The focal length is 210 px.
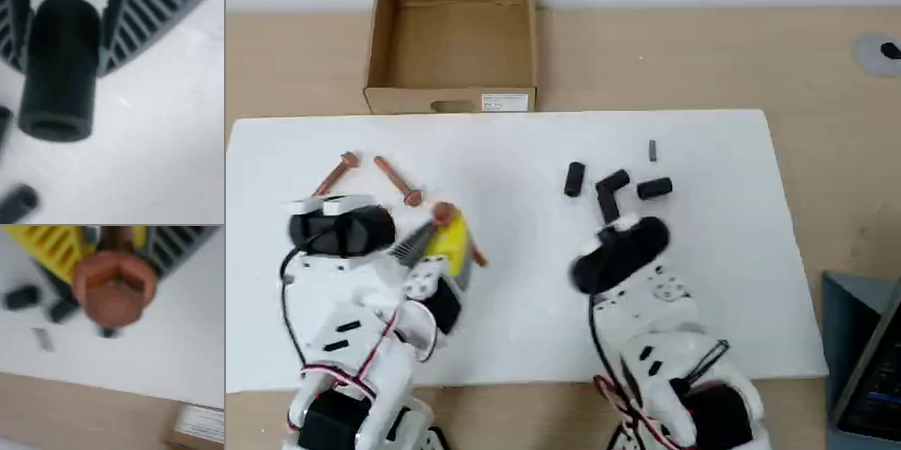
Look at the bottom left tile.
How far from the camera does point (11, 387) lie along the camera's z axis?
10.91 inches

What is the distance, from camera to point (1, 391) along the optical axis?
0.270m

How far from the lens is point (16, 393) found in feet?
0.893

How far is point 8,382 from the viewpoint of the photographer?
281mm

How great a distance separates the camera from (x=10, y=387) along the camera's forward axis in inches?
10.90
